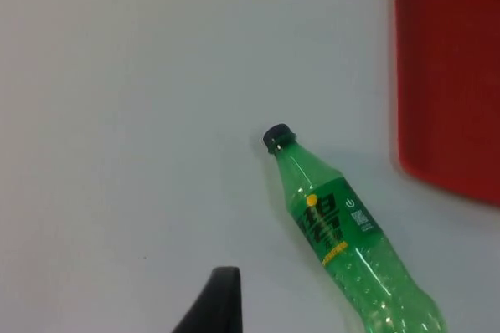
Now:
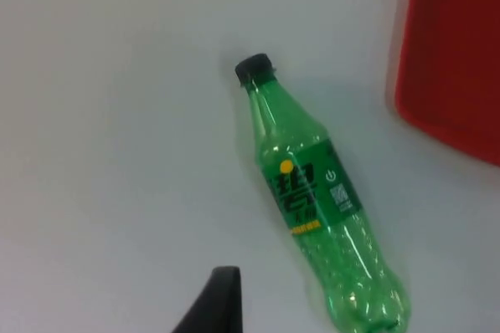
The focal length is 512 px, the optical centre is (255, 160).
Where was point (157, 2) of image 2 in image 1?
[197, 102]
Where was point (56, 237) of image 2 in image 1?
[117, 278]
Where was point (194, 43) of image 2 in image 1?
[227, 127]
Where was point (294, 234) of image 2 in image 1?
[326, 264]
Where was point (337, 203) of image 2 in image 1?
[359, 224]
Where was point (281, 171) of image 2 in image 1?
[308, 204]
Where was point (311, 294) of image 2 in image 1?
[350, 326]
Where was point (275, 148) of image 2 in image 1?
[300, 189]
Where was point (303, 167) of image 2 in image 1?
[326, 198]
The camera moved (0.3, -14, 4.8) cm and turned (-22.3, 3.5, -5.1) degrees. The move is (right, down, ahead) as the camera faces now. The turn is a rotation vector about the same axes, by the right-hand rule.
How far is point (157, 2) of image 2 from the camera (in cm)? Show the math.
Match in image 1: (197, 102)
Lens distortion: small
Corrected for the turn = (197, 102) rotated by (22.3, -3.5, 5.1) degrees = (171, -130)
Shift in y = -130 - 2 = -132 px
Pixels from centre = -130 - 160 = -290 px
Depth = (focal length × move down - pixels from centre × move ahead) / shift = (512 × (-14) - (-290) × 4.8) / (-132) = (-7168 - (-1392)) / (-132) = -5776 / (-132) = 43.8 cm
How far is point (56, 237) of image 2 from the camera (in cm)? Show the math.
Match in image 1: (117, 278)
Lens distortion: small
Corrected for the turn = (117, 278) rotated by (22.3, -3.5, 5.1) degrees = (83, 62)
Shift in y = 62 - 237 = -175 px
Pixels from centre = 62 - 160 = -98 px
Depth = (focal length × move down - pixels from centre × move ahead) / shift = (512 × (-14) - (-98) × 4.8) / (-175) = (-7168 - (-470.4)) / (-175) = -6697.6 / (-175) = 38.3 cm
